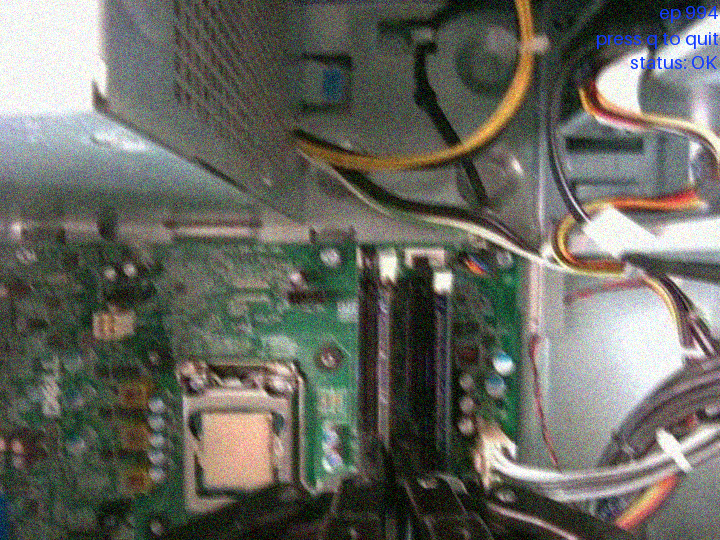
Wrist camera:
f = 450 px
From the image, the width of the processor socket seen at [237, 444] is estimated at 3 cm.
